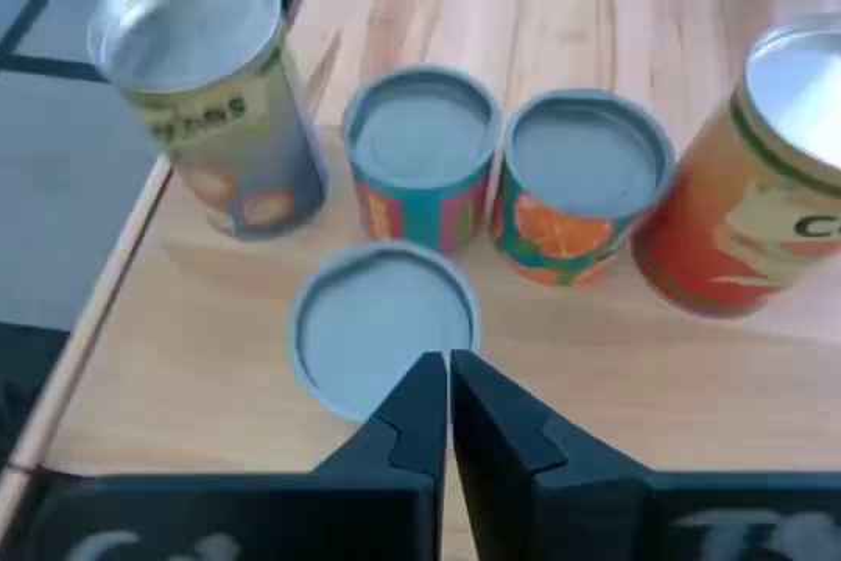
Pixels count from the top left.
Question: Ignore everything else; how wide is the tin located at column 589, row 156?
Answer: 58 mm.

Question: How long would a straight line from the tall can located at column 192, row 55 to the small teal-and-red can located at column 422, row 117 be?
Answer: 90 mm.

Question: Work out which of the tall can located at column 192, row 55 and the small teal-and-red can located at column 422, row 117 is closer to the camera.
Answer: The tall can.

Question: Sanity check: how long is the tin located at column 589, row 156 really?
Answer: 81 mm.

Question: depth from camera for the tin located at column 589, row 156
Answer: 198 mm.

